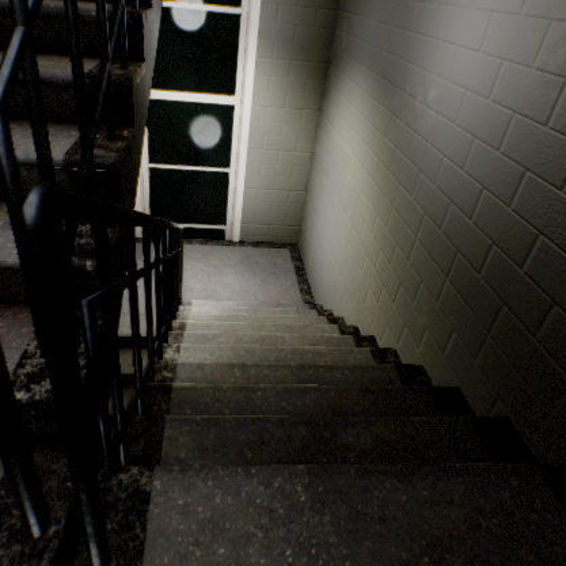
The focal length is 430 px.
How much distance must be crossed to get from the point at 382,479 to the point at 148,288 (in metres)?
1.04

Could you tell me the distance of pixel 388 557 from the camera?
3.88 feet

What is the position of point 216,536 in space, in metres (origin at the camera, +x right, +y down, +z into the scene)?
(-0.17, 0.64, 1.15)

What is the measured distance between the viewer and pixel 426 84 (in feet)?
8.13

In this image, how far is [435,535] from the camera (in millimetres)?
1246

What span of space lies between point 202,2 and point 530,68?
3.63 meters

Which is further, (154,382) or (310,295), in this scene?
(310,295)

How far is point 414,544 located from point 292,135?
442cm

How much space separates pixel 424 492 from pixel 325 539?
0.34m

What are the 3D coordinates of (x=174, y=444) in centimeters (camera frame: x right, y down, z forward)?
(-38, 55, 152)

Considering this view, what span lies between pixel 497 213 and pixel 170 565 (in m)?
1.73

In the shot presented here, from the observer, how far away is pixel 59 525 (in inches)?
37.0

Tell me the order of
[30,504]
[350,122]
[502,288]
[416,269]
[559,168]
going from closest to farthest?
[30,504] < [559,168] < [502,288] < [416,269] < [350,122]

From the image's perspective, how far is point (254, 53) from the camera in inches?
170

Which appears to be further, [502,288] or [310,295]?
[310,295]

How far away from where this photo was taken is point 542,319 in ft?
5.48

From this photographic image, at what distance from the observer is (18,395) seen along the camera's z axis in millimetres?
970

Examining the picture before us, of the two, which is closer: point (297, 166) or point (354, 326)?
point (354, 326)

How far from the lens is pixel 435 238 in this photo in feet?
7.85

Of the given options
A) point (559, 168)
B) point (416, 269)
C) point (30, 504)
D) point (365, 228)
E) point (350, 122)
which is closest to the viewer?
point (30, 504)

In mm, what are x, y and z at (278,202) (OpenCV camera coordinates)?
(-72, -1035, 5428)

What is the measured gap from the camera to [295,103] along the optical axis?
15.5ft

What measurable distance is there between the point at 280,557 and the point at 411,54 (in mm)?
2711
